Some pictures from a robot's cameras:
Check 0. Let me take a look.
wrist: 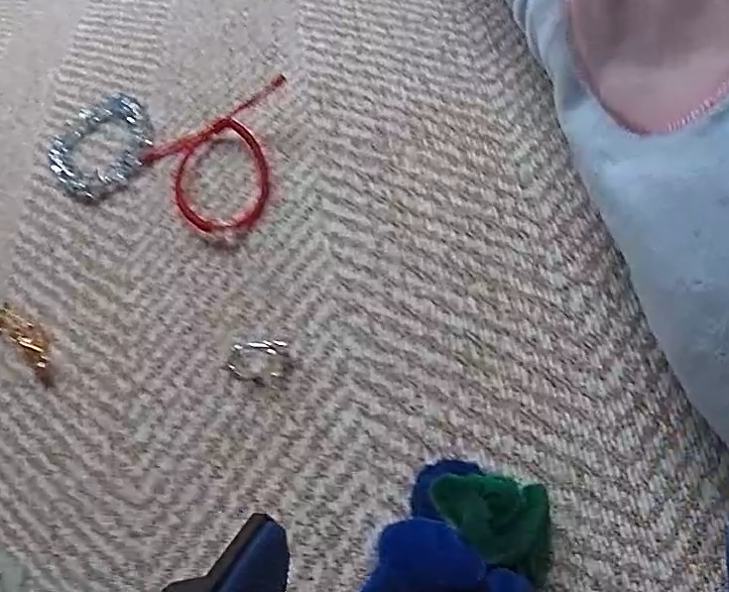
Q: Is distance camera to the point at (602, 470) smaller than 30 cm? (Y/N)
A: Y
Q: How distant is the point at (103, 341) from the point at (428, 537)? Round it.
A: 15 cm
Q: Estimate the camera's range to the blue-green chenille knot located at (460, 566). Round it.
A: 12 cm
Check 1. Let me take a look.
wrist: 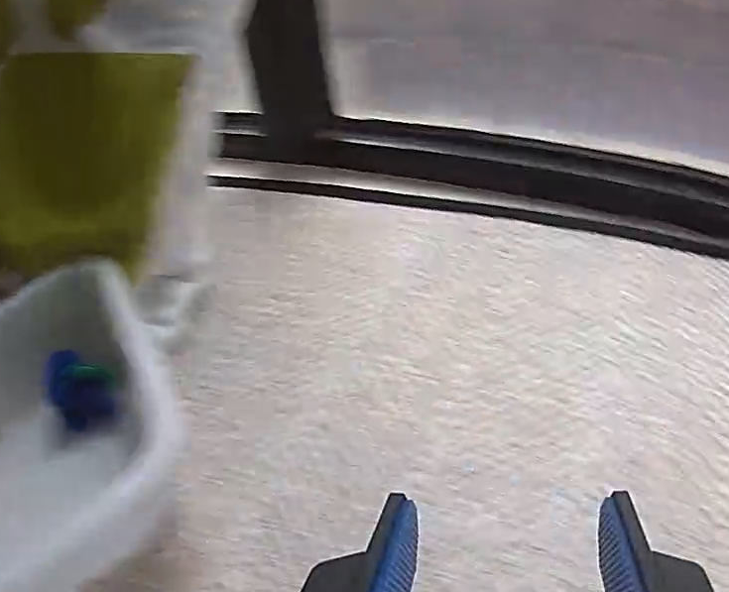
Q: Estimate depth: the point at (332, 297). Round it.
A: 40 cm
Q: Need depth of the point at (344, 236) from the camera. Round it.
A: 45 cm
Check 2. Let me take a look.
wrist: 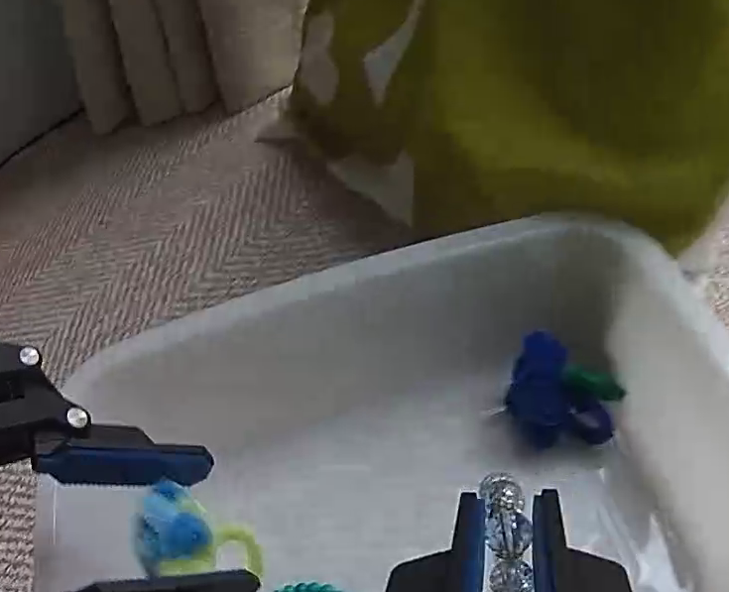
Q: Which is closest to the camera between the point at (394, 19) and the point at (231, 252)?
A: The point at (394, 19)
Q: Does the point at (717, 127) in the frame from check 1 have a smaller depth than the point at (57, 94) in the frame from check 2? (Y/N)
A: Y
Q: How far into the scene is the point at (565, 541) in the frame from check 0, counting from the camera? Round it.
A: 15 cm
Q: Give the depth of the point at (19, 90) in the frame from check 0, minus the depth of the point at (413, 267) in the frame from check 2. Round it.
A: 7 cm
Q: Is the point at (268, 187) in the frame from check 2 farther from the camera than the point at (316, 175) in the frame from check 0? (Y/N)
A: Y
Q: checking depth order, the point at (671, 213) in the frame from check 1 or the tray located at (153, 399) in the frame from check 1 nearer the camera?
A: The tray located at (153, 399) in the frame from check 1
